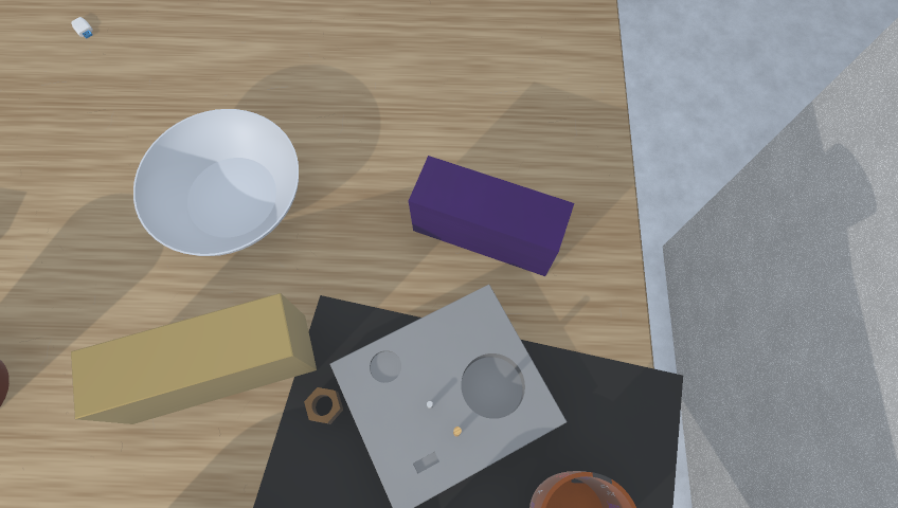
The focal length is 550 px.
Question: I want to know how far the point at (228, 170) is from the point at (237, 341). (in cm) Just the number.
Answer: 19.4

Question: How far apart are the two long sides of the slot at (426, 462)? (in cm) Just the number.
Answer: 0.8

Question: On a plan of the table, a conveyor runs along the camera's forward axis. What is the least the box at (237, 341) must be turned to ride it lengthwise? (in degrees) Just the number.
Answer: 74

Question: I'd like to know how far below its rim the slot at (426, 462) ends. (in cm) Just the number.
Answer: 0.4

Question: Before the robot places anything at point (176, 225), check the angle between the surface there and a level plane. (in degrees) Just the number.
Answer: 44

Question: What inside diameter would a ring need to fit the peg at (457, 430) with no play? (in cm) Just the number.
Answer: 0.5

